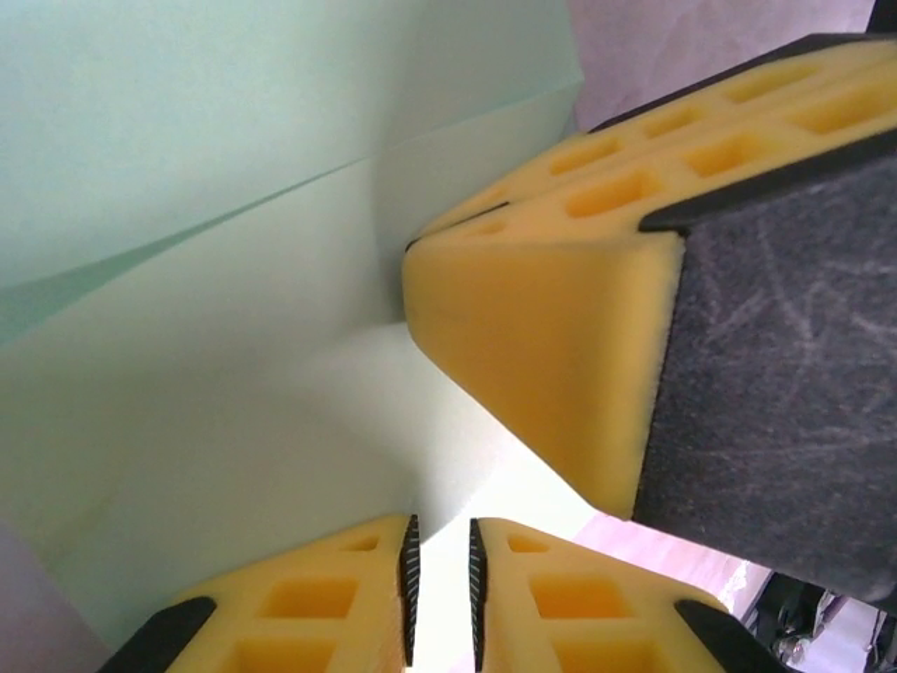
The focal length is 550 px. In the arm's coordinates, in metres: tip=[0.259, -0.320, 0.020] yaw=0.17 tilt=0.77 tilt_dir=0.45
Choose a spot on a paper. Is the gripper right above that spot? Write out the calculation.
Paper: pixel (226, 407)
Going straight down, the gripper lands at: (423, 529)
Error right in the picture ≈ -0.032 m
Error up in the picture ≈ 0.032 m
Picture right, in the arm's axes = (cos(yaw), sin(yaw)) = (cos(0.17), sin(0.17)) = (0.986, 0.169)
Picture up, in the arm's axes = (-sin(yaw), cos(yaw)) = (-0.169, 0.986)
Move = error right · picture right + error up · picture up = -0.032 · (0.986, 0.169) + 0.032 · (-0.169, 0.986) = (-0.037, 0.026) m
Target = tip + move = (0.259, -0.320) + (-0.037, 0.026) = (0.222, -0.294) m
Distance to move = √((-0.037)² + 0.026²) = 0.045 m
Lined up (within 0.02 m)? 0.045 ≥ 0.02, so no
